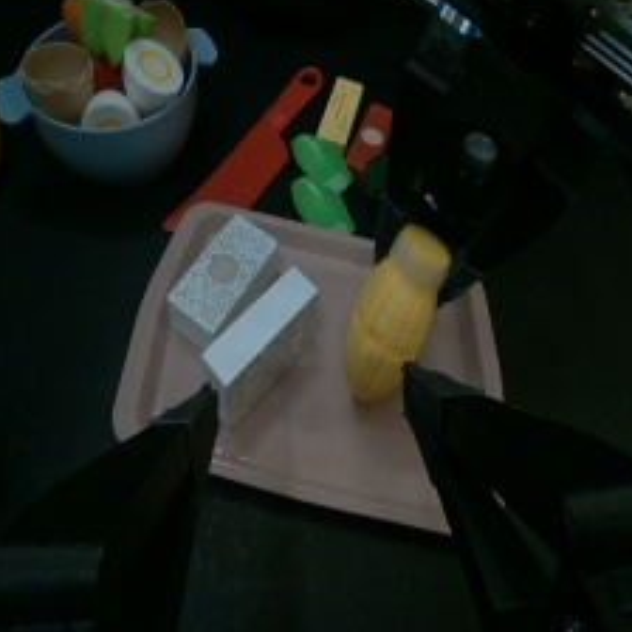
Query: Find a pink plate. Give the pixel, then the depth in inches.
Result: x=368, y=464, 10 inches
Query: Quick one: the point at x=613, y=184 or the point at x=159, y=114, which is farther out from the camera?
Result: the point at x=613, y=184
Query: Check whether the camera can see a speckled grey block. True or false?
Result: true
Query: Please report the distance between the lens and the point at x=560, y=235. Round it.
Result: 14 inches
